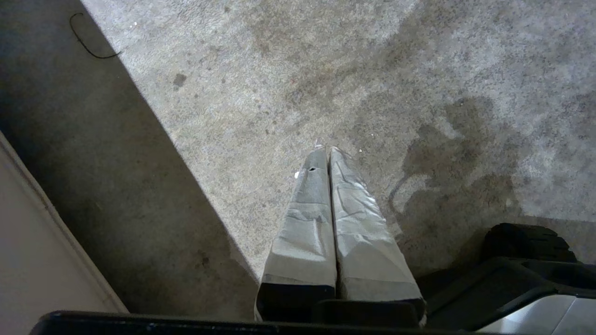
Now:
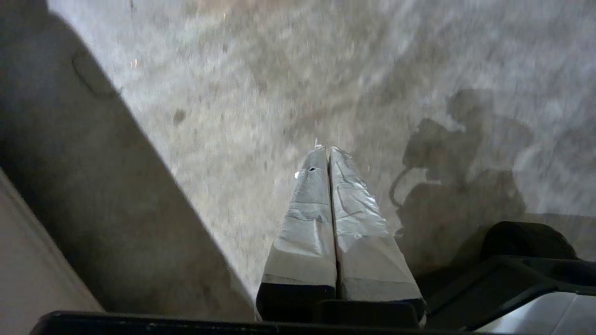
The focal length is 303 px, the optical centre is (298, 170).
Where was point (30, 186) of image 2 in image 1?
[27, 151]
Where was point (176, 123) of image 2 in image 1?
[176, 87]
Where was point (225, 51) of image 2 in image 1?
[227, 12]
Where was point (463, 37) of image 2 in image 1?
out of view
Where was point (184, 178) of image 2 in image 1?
[184, 144]
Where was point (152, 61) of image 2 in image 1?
[153, 23]
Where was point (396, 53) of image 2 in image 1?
[402, 16]
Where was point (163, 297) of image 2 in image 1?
[161, 267]
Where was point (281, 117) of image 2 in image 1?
[283, 82]
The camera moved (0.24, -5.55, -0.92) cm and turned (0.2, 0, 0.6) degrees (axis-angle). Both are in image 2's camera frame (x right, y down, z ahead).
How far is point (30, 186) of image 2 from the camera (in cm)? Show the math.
In image 1: (27, 151)
Lens distortion: small
Without the rotation = (27, 151) rotated by (-0.2, 0, -0.6) degrees = (27, 155)
Shift in y = 155 - 186 = -31 px
Pixels from centre = 155 - 170 = -15 px
Depth = (focal length * move down - pixels from centre * move ahead) / shift = (303 * (-5.55) - (-15) * (-0.92)) / (-31) = (-1681.65 - 13.8) / (-31) = -1695.45 / (-31) = 54.7 cm
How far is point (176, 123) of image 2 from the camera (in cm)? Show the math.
In image 1: (176, 87)
Lens distortion: small
Without the rotation = (176, 87) rotated by (-0.2, 0, -0.6) degrees = (175, 89)
Shift in y = 89 - 123 = -34 px
Pixels from centre = 89 - 170 = -81 px
Depth = (focal length * move down - pixels from centre * move ahead) / shift = (303 * (-5.55) - (-81) * (-0.92)) / (-34) = (-1681.65 - 74.52) / (-34) = -1756.17 / (-34) = 51.7 cm
